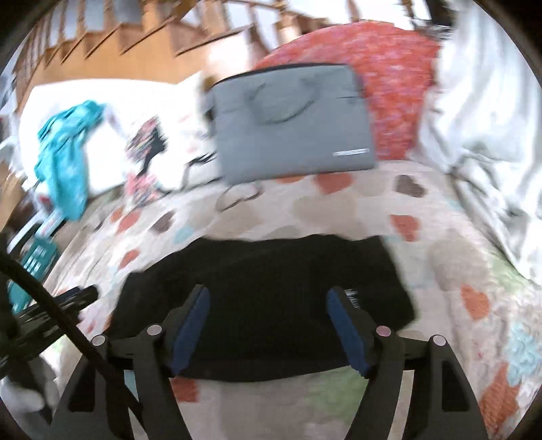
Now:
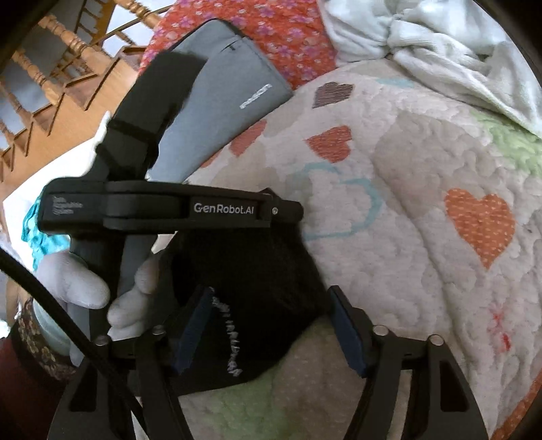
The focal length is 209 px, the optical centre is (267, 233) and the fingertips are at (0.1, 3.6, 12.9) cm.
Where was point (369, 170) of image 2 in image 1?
[425, 255]
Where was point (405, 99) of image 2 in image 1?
[456, 220]
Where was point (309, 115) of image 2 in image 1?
[391, 195]
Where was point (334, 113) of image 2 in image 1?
[410, 204]
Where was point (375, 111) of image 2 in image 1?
[436, 219]
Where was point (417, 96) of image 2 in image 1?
[463, 222]
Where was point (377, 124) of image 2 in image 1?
[436, 228]
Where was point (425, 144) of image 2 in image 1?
[459, 254]
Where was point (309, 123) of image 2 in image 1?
[391, 202]
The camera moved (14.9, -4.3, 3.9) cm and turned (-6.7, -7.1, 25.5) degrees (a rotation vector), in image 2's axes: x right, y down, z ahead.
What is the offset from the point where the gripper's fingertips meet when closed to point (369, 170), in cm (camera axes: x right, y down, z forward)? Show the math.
Match in image 1: (425, 255)
Lens distortion: too large to triangulate
Depth by eye ~ 16.0 cm
Right of the camera ~ 8.8 cm
Down from the camera ~ -5.4 cm
From the fingertips = (right, down, depth) - fingertips = (8.8, -5.4, 16.0) - (0.1, 3.6, 12.9) = (8.7, -9.0, 3.1) cm
Between the fingers? no
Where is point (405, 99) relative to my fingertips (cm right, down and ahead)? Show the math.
Match in image 1: (456, 220)
Lens distortion: too large to triangulate
Depth by eye ~ 15.4 cm
Right of the camera ~ 14.9 cm
Down from the camera ~ -14.4 cm
From the fingertips = (right, down, depth) - fingertips = (14.9, -14.4, 15.4) - (0.1, 3.6, 12.9) = (14.8, -18.0, 2.5) cm
Between the fingers? no
